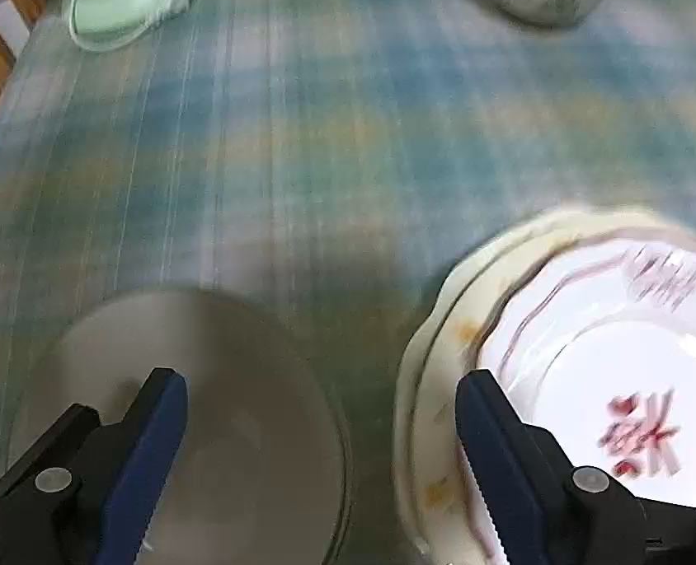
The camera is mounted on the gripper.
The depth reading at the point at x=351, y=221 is 282 millimeters.
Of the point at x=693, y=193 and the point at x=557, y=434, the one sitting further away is the point at x=693, y=193.
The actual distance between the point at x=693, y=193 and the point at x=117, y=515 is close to 350 millimeters.
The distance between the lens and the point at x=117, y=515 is 73 millimeters.
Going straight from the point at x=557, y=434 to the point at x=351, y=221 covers 157 millimeters.
